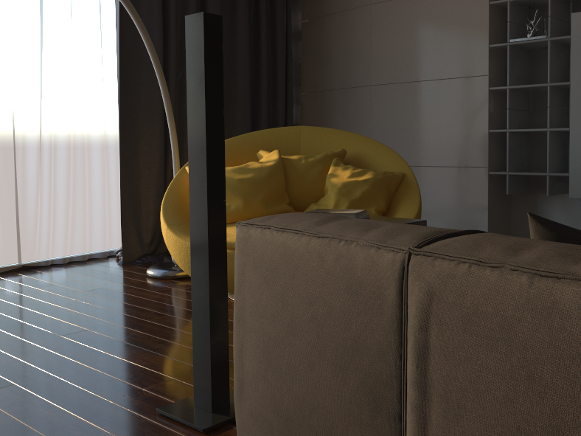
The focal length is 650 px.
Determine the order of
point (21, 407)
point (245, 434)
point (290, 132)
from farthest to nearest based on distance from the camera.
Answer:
point (290, 132) → point (21, 407) → point (245, 434)

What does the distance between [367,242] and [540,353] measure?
469 mm

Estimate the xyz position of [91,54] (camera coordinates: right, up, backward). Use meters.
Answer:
(-1.50, 1.25, -5.13)

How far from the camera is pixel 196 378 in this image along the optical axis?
2180 mm

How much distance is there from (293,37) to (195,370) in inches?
185

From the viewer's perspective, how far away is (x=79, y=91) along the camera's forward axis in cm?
507

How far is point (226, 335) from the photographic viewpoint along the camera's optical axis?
7.06 feet

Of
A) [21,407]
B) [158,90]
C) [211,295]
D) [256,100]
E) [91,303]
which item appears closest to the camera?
[211,295]

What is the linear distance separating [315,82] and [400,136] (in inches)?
49.4

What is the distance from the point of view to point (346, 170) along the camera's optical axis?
3907 millimetres

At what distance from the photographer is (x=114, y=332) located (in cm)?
319

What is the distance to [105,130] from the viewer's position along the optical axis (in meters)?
5.29

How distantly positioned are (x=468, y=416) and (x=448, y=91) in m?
4.22

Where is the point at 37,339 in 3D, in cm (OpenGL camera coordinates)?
(-112, -54, -312)

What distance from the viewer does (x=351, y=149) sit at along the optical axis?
4.24m

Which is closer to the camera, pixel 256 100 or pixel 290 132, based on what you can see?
pixel 290 132

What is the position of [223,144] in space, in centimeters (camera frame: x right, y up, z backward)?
(-21, 23, -209)

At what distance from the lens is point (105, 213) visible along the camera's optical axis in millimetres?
5270

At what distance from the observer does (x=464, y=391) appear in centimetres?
110

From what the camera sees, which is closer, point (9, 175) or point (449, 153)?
point (9, 175)

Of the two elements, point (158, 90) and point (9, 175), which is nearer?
point (9, 175)

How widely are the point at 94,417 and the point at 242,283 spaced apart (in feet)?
2.67

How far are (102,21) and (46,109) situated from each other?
0.86 meters
